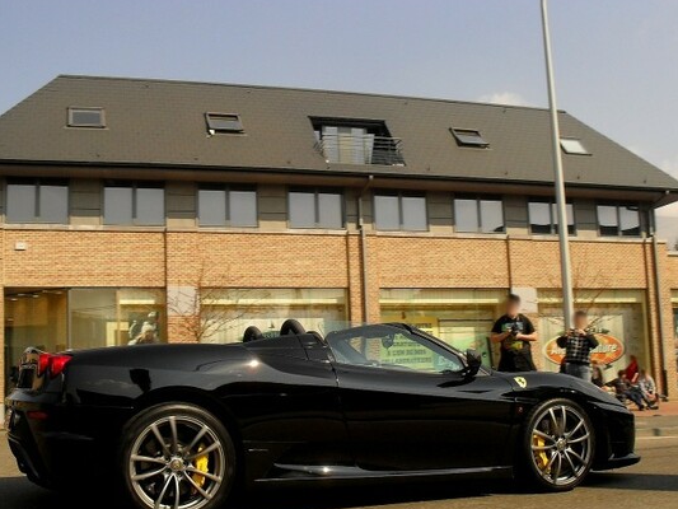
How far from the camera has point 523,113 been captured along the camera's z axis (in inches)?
1162

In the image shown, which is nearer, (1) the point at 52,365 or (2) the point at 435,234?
(1) the point at 52,365

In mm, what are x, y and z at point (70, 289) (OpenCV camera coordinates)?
(-6984, 911, 20665)

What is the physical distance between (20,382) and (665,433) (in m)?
9.12

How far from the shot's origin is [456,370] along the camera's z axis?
5.37m

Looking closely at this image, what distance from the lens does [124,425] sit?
4459 millimetres

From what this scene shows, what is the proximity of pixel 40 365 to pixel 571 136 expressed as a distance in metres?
26.3

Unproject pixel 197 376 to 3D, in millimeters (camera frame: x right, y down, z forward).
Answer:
(-827, 711, 4644)

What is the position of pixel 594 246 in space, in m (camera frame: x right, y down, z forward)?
(8.09, -0.26, 25.09)

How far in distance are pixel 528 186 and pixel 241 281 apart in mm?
9268

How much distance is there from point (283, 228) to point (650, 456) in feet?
50.6

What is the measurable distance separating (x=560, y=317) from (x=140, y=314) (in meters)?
12.7

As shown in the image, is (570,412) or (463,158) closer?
(570,412)

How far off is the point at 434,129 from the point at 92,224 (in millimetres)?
11773

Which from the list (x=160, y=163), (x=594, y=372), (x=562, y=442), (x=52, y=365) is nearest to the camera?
(x=52, y=365)

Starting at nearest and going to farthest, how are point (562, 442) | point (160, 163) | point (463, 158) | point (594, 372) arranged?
point (562, 442) < point (594, 372) < point (160, 163) < point (463, 158)

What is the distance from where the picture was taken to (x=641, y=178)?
26.0 meters

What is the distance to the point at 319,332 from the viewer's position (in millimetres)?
5277

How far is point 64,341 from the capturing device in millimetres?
20934

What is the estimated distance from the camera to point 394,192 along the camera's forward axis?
23640 millimetres

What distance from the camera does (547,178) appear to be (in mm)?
24493

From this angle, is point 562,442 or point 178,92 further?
point 178,92

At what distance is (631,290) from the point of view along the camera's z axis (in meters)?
25.6
